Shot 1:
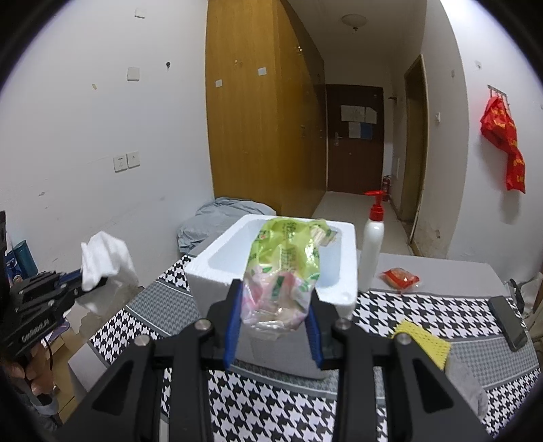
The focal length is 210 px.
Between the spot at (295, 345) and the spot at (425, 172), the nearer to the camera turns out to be the spot at (295, 345).
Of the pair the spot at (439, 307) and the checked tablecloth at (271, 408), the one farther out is the spot at (439, 307).
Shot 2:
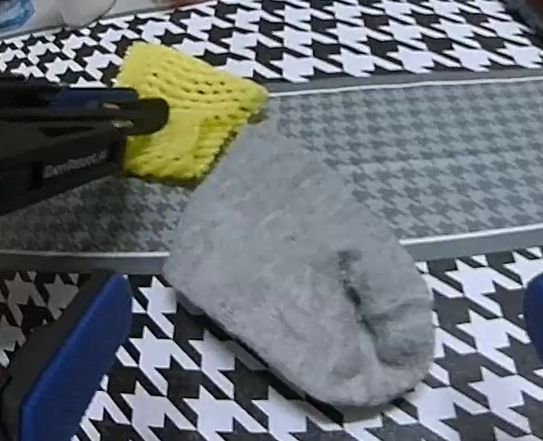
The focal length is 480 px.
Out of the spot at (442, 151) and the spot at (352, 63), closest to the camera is the spot at (442, 151).
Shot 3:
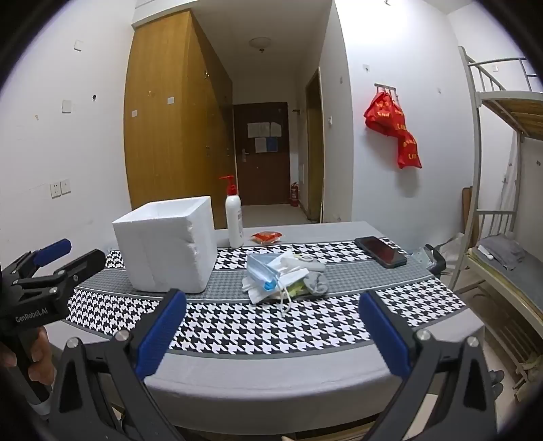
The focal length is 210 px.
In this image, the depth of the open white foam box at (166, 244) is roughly 0.340 metres.
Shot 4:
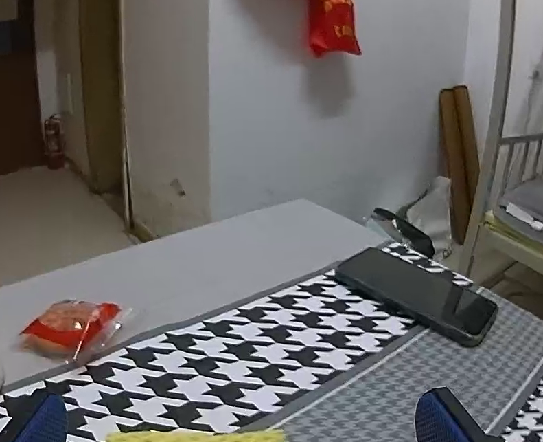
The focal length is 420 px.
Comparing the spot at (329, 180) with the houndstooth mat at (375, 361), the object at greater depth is the spot at (329, 180).
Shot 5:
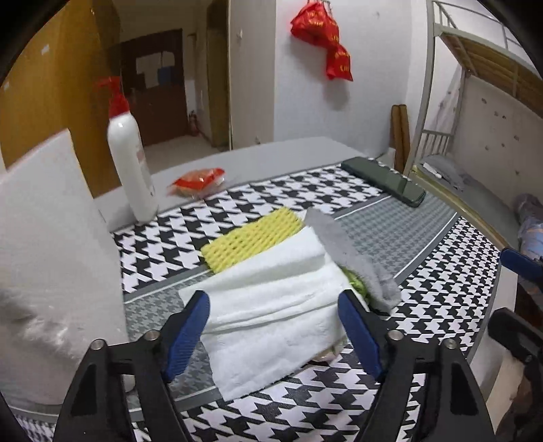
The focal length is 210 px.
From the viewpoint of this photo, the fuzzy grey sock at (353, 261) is 0.155 metres away.
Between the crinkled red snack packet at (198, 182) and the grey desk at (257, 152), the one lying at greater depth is the grey desk.
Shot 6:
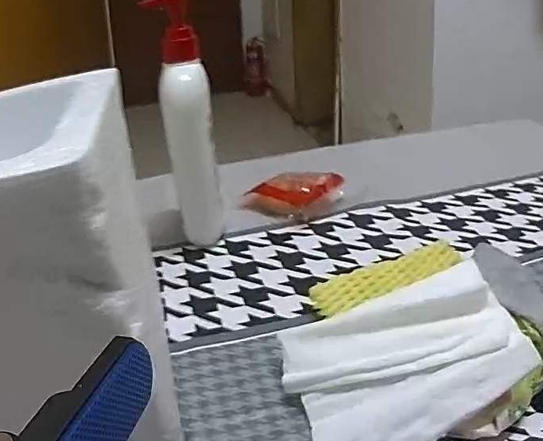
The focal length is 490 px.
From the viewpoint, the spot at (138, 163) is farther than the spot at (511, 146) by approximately 2.150 metres.
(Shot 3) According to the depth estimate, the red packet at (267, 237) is 0.587 metres from the camera.
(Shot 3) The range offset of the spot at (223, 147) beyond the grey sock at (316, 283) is 2.438 metres.
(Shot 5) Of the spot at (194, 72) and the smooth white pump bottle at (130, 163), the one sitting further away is the spot at (194, 72).
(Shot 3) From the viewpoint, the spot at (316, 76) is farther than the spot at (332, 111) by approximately 0.258 metres.
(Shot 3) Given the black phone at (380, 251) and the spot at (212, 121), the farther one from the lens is the spot at (212, 121).
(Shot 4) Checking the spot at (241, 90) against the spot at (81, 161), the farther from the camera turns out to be the spot at (81, 161).
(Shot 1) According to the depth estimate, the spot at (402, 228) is 2.299 metres from the camera.
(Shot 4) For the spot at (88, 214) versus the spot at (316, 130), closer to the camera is the spot at (316, 130).
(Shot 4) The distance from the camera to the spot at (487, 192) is 1.270 metres.
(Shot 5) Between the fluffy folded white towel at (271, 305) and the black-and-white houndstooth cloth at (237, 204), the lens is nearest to the fluffy folded white towel.
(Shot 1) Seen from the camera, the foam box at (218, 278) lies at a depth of 0.195 metres.
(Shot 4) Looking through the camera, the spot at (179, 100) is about 1.450 metres away.
